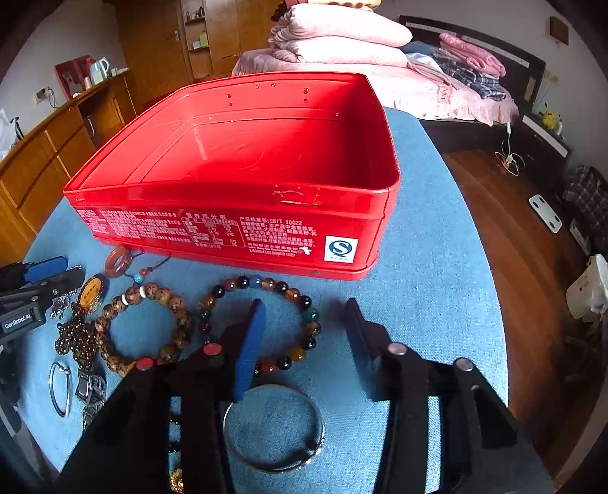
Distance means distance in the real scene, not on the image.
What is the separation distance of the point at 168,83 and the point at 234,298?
4.018 meters

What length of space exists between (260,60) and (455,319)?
1551 millimetres

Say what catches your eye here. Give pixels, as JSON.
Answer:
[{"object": "multicolour bead bracelet", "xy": [307, 315]}, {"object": "thin silver ring", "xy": [61, 387]}, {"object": "wooden floor", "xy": [512, 227]}, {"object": "silver bangle", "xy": [274, 429]}]

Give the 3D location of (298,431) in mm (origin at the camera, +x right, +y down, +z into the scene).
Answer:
(-3, 87, 87)

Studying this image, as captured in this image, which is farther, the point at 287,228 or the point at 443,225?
the point at 443,225

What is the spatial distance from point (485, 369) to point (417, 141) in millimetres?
261

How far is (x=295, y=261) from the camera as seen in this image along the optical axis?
0.126m

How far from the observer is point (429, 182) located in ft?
0.638

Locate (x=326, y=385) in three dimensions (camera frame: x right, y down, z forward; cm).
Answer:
(1.1, 6.7, 10.1)

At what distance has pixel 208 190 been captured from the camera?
0.093 meters

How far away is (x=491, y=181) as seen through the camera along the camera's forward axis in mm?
1045

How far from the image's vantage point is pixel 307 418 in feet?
0.299

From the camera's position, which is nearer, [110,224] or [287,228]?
[287,228]

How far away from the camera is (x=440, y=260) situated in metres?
0.143

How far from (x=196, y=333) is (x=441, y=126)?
4.458 ft

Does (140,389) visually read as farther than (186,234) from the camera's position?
No

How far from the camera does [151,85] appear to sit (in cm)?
232.8

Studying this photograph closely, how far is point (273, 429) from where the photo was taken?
0.287 feet
